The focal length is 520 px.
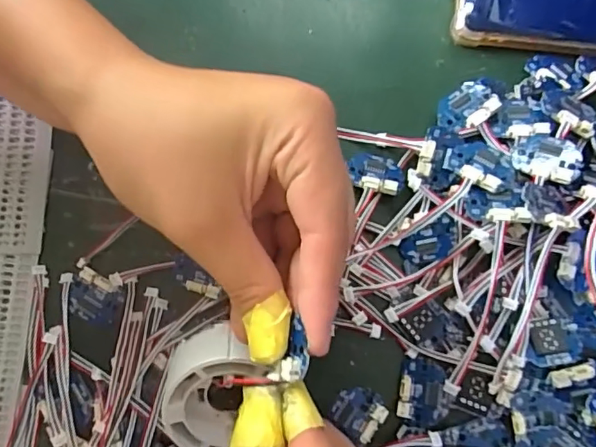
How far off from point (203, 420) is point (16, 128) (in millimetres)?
173

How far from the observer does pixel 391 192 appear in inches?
9.96

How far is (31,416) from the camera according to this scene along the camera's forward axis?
0.232 meters

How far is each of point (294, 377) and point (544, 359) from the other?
0.128m

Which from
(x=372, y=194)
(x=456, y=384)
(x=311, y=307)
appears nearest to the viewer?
(x=311, y=307)

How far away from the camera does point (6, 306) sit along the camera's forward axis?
0.242 m

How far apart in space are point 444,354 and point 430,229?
58 mm

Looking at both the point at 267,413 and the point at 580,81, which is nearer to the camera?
the point at 267,413

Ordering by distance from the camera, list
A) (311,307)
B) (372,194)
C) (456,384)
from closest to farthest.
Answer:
(311,307)
(456,384)
(372,194)

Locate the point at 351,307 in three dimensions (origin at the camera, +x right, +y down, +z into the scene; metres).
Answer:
(0.025, 0.039, 0.244)

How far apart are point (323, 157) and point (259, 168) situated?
20 mm

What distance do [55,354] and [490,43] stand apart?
0.271 metres

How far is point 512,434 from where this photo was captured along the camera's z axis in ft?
0.774

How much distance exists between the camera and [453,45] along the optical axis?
28.8cm

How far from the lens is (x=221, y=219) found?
164mm

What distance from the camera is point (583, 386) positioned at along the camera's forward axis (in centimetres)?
23.3

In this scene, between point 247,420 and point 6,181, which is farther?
point 6,181

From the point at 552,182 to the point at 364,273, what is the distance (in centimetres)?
9.5

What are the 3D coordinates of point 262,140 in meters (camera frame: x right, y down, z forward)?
(-0.011, -0.026, 0.159)

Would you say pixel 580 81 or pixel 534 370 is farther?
pixel 580 81

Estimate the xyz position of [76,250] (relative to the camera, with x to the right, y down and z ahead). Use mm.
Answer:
(-109, 13, 250)

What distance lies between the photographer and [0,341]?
239 millimetres

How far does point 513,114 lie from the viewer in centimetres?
25.8
